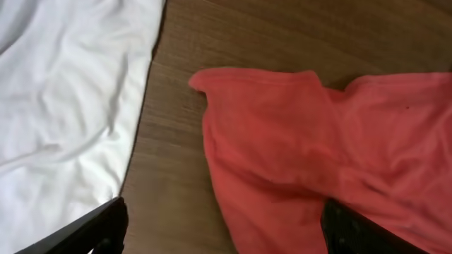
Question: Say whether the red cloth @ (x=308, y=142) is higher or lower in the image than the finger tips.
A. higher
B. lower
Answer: A.

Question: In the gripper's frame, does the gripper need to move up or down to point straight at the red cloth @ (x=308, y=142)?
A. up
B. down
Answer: B.

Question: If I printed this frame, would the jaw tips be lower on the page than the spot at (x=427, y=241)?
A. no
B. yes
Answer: A.

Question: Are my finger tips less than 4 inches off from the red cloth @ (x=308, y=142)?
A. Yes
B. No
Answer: B.

